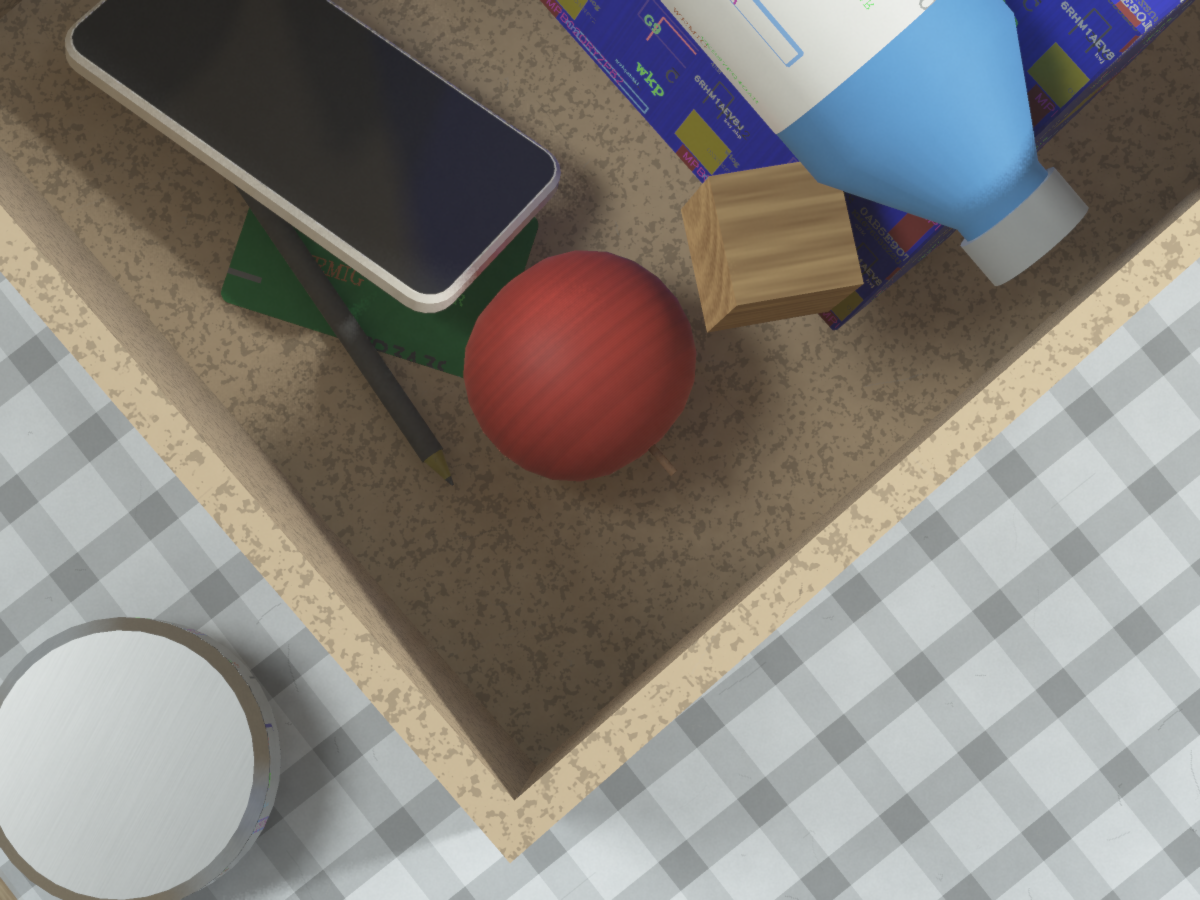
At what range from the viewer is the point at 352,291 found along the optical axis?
31.18 inches

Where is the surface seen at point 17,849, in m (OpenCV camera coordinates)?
(-0.167, 0.115, 0.746)

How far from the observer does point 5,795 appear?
747 millimetres

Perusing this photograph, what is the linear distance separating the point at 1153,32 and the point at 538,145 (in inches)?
7.71

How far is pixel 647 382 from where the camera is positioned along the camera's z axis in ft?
2.393

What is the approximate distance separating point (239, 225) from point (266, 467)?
0.102 m

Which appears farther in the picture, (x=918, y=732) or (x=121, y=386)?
(x=918, y=732)

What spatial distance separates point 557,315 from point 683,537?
0.314 ft

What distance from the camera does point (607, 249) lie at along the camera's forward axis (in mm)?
794

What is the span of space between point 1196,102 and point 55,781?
0.399 metres

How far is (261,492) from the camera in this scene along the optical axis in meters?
0.613

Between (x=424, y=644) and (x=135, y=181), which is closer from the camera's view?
(x=424, y=644)

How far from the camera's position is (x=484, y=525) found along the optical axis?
787mm

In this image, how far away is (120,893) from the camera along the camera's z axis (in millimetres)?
745

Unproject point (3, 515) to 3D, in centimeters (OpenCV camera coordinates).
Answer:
(-18.1, 2.0, 79.0)

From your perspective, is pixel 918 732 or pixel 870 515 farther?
pixel 918 732

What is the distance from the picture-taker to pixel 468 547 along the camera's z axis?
0.786 meters
